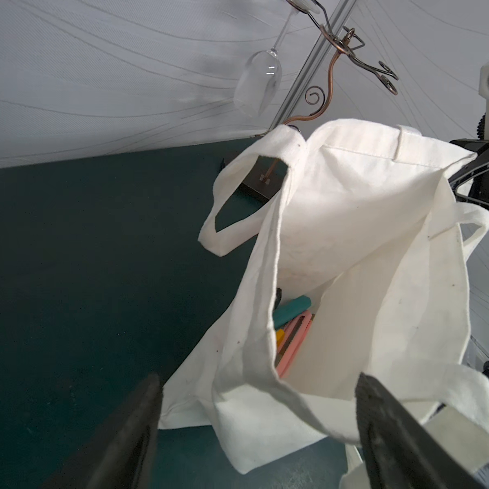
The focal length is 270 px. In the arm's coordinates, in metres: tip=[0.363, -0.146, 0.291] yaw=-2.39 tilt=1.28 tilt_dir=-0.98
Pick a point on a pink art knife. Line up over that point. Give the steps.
Pink art knife: at (299, 333)
Going straight down, the gripper lands at: (136, 477)
Offset right in the image ≈ 0.150 m
Offset up in the image ≈ 0.135 m
Image right, in the arm's axes = (cos(yaw), sin(yaw)) = (cos(-2.39), sin(-2.39)) = (-0.731, -0.683)
Image up, in the arm's axes = (-sin(yaw), cos(yaw)) = (0.683, -0.731)
Move = offset right · image right + offset up · image up = 0.150 · (-0.731, -0.683) + 0.135 · (0.683, -0.731) = (-0.017, -0.201) m
New position = tip + move = (0.363, -0.146) + (-0.017, -0.201) = (0.346, -0.347) m
Distance to move = √((-0.017)² + (-0.201)²) = 0.202 m
Lined up to begin with (within 0.02 m)? 0.202 ≥ 0.02, so no
